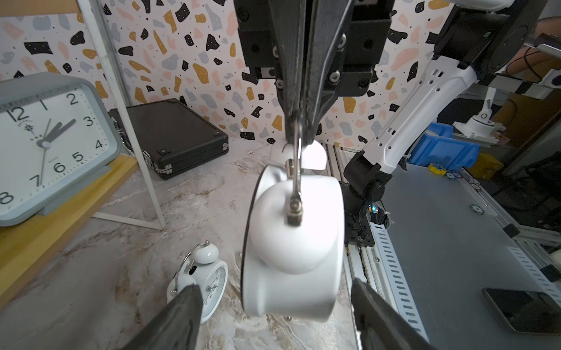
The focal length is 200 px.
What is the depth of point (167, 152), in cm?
46.6
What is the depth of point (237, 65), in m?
0.616
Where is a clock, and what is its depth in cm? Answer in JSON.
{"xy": [59, 143], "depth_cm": 21.6}
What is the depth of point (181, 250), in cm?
37.0
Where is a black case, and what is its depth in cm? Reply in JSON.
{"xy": [180, 141], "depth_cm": 50.8}
